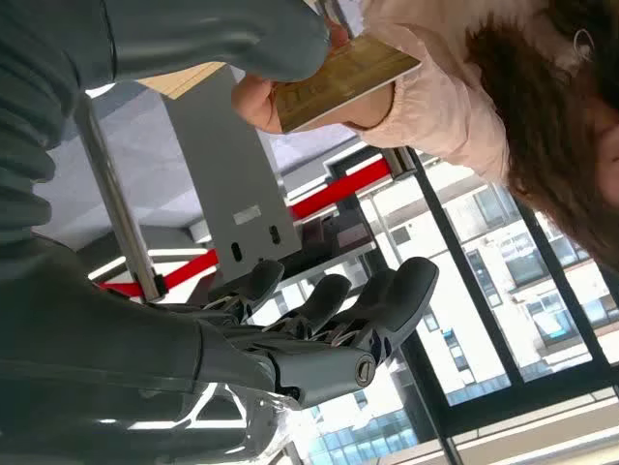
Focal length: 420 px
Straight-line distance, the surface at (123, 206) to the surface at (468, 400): 3.09 metres.
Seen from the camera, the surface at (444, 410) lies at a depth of 3.38 metres.
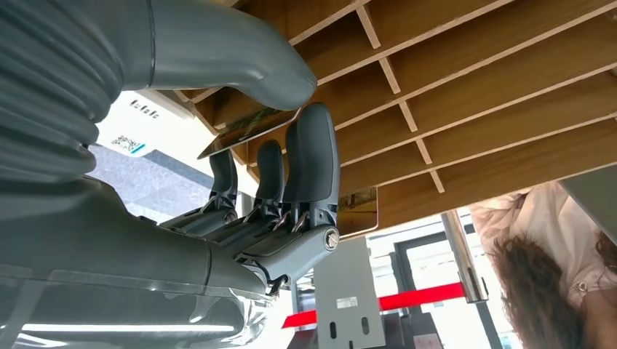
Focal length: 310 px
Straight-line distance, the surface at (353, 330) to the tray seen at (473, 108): 0.95 metres.
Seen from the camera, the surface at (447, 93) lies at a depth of 0.18 metres.
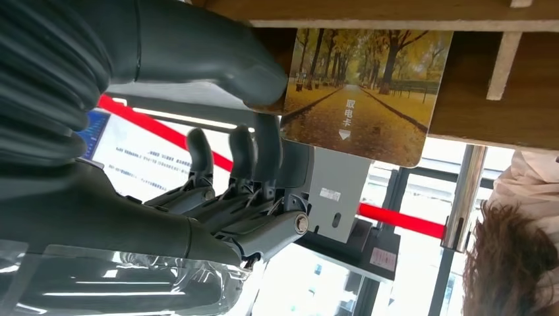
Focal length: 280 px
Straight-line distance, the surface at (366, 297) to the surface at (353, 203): 2.90 metres.
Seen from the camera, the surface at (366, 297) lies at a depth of 3.32 metres.
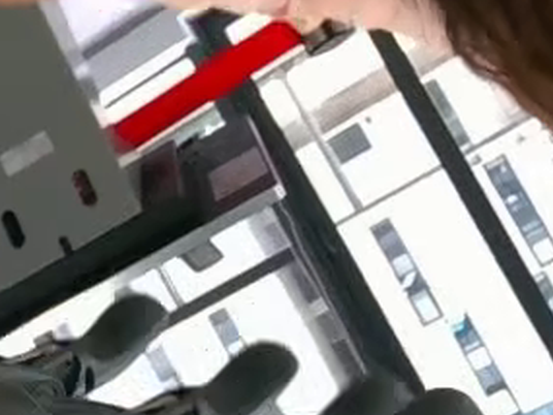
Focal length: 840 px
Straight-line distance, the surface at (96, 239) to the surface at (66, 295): 0.08 metres.
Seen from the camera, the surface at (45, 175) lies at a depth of 1.03 metres.
